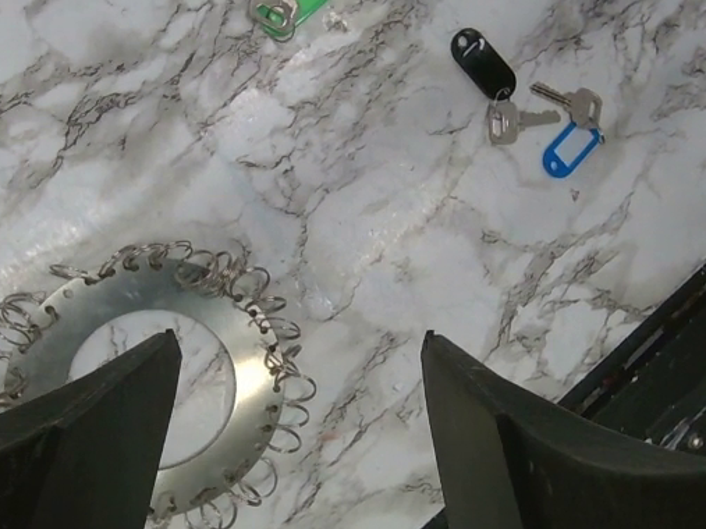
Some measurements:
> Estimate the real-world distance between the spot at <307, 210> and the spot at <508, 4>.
About 17.8 cm
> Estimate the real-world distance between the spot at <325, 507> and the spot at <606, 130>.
About 29.9 cm
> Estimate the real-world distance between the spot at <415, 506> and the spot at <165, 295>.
About 20.2 cm
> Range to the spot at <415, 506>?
About 33.9 cm
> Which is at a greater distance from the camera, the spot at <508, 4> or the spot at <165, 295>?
The spot at <508, 4>
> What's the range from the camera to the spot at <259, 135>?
About 29.0 cm
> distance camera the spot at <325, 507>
About 31.8 cm
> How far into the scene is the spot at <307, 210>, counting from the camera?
About 30.2 cm
